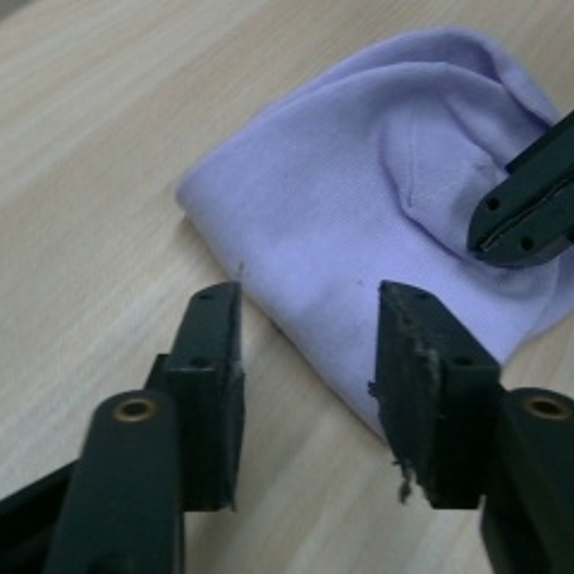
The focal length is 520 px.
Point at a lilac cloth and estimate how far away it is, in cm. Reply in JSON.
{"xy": [331, 197], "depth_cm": 12.4}
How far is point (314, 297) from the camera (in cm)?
10.7
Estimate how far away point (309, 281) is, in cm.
10.8
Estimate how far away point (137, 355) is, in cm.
12.3
